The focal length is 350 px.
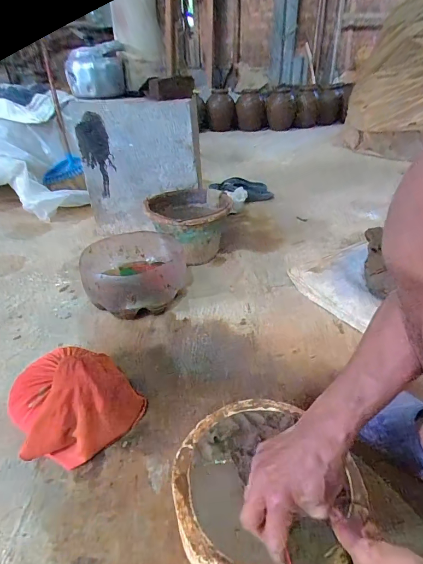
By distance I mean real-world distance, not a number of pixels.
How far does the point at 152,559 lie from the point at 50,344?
0.470 meters

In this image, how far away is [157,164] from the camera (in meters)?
1.091

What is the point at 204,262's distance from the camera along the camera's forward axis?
102.3 cm

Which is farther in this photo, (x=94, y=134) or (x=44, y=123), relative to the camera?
(x=44, y=123)

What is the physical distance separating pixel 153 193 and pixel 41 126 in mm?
708

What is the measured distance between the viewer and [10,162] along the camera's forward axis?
54.58 inches

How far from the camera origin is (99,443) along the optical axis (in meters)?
0.513

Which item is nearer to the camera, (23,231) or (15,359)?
(15,359)

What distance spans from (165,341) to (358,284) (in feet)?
1.632

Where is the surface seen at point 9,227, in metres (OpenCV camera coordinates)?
(-0.756, -0.206, 1.292)

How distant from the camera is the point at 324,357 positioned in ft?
2.208

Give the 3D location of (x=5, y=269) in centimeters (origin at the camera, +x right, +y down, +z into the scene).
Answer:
(-60.3, -3.8, 101.2)

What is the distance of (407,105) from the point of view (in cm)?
176.3

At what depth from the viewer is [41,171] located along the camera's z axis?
1.486m

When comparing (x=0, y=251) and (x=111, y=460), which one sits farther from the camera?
(x=0, y=251)

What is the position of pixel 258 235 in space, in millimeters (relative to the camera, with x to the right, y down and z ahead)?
(162, -160, 1181)

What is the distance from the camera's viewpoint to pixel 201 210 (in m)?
1.124

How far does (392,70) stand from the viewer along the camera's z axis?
189.5 cm

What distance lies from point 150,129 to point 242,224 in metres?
0.431

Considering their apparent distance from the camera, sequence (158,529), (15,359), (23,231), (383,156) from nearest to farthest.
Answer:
(158,529) < (15,359) < (23,231) < (383,156)

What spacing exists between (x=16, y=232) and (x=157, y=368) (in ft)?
2.979

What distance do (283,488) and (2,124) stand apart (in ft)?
5.476

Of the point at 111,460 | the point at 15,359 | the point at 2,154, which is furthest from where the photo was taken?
the point at 2,154
